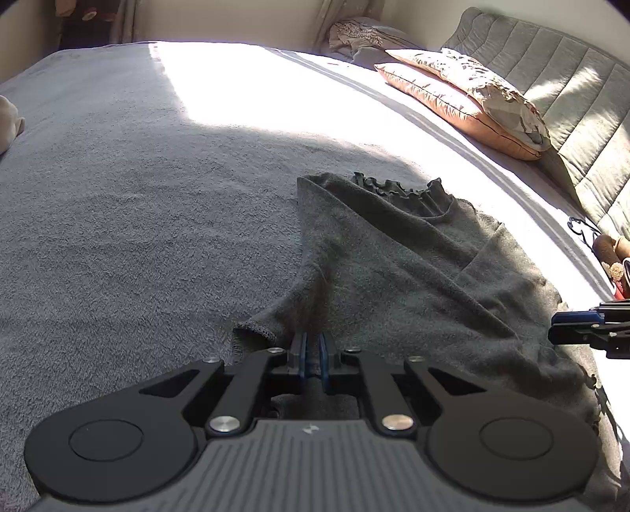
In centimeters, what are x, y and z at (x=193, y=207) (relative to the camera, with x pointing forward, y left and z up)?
(22.0, 9.4, 4.8)

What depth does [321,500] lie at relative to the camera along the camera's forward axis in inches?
1.52

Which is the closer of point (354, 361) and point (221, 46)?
point (354, 361)

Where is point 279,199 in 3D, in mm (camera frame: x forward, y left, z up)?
(258, 27, 61)

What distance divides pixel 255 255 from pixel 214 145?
0.17 metres

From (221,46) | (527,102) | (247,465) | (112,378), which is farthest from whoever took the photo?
(221,46)

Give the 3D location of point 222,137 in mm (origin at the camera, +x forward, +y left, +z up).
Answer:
(318, 105, 156)

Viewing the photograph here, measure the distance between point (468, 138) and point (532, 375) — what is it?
770 millimetres

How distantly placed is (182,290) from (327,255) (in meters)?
0.11

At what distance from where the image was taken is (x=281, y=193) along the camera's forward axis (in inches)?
10.39

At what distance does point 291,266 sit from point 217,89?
45.6cm

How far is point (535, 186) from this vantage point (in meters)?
0.61

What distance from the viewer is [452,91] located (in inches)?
28.26

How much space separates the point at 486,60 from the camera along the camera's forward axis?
94.7cm

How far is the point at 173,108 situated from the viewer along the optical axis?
1.183 feet

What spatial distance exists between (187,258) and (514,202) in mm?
550

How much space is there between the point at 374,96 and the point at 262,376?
837 millimetres

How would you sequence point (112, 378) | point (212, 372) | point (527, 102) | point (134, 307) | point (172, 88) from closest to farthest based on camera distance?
point (212, 372)
point (112, 378)
point (134, 307)
point (172, 88)
point (527, 102)

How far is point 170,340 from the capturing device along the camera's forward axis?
146 millimetres

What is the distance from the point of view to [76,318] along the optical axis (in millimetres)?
133

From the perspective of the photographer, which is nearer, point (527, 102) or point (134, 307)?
point (134, 307)

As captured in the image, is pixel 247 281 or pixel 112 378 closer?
pixel 112 378

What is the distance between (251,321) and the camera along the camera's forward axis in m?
0.16
